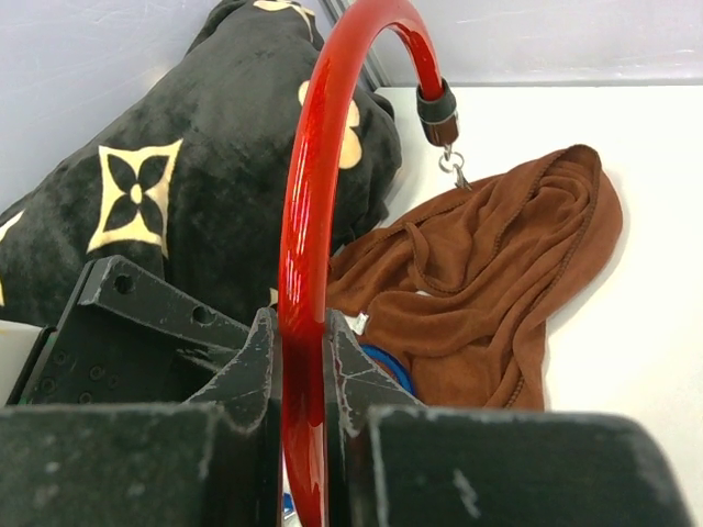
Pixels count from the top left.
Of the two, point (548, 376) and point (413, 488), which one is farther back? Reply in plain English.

My answer is point (548, 376).

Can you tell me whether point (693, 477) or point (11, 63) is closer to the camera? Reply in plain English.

Point (693, 477), it seems.

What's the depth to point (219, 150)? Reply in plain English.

Estimated at 51.3 cm.

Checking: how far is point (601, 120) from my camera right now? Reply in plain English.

55.7 cm from the camera.

